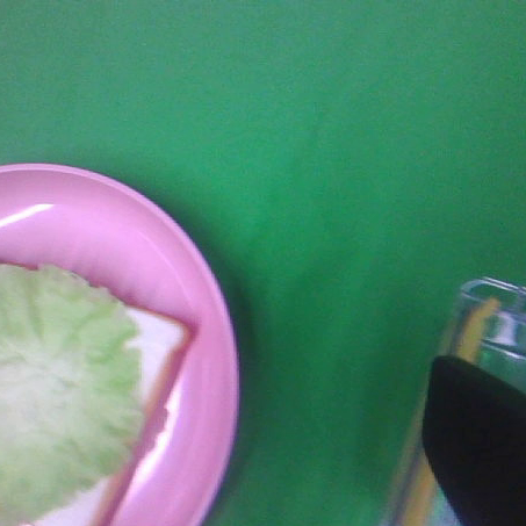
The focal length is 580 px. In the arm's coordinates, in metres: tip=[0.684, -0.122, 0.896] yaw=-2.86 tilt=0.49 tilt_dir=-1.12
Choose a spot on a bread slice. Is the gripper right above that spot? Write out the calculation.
Bread slice: at (72, 525)
Where the gripper would land: (213, 364)
Error right in the image ≈ -0.060 m
Error up in the image ≈ -0.068 m
Image right, in the arm's axes = (cos(yaw), sin(yaw)) = (cos(-2.86), sin(-2.86)) = (-0.961, -0.278)
Image up, in the arm's axes = (-sin(yaw), cos(yaw)) = (0.278, -0.961)
Move = error right · image right + error up · image up = -0.060 · (-0.961, -0.278) + (-0.068) · (0.278, -0.961) = (0.039, 0.082) m
Goal = tip + move = (0.684, -0.122) + (0.039, 0.082) = (0.723, -0.040) m
Length of the move = √(0.039² + 0.082²) = 0.091 m
Lined up (within 0.02 m)? 0.091 ≥ 0.02, so no
